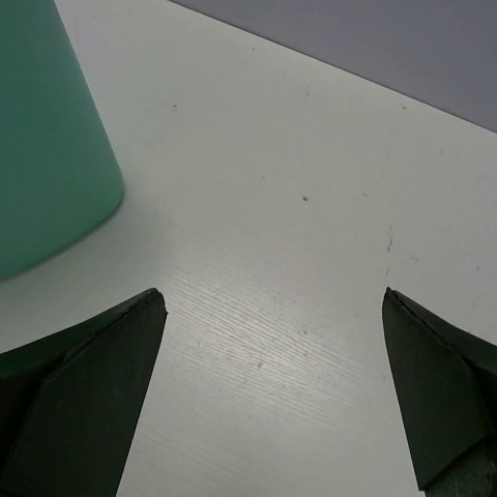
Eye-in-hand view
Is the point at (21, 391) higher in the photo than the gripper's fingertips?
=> No.
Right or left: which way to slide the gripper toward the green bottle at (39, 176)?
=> For the green bottle at (39, 176), it's left.
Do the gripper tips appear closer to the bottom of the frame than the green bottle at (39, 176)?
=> Yes.
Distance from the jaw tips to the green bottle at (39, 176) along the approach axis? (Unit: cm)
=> The green bottle at (39, 176) is 16.8 cm ahead.
